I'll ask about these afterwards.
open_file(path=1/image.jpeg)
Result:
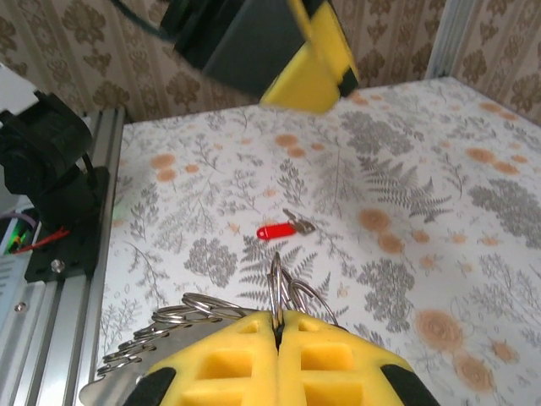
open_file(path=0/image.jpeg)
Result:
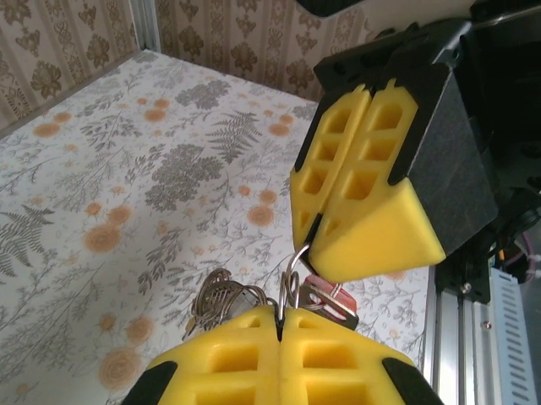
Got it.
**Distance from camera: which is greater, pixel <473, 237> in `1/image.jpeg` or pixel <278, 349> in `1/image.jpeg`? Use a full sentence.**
For pixel <473, 237> in `1/image.jpeg` versus pixel <278, 349> in `1/image.jpeg`, the deeper object is pixel <473, 237> in `1/image.jpeg`.

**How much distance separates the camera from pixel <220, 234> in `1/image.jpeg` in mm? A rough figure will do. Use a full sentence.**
The image puts pixel <220, 234> in `1/image.jpeg` at a depth of 401 mm.

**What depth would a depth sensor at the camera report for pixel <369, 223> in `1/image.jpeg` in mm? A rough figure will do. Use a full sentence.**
The image puts pixel <369, 223> in `1/image.jpeg` at a depth of 409 mm.

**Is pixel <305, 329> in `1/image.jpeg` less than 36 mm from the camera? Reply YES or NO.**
NO

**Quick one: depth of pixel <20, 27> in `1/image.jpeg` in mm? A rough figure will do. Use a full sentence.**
The distance from the camera to pixel <20, 27> in `1/image.jpeg` comes out to 540 mm.

